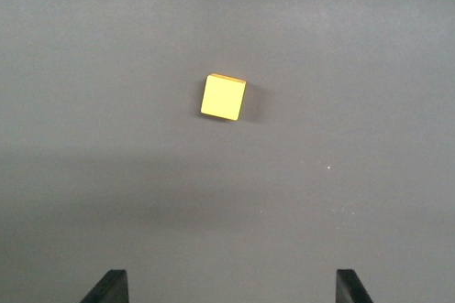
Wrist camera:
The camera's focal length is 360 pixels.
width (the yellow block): 49 mm
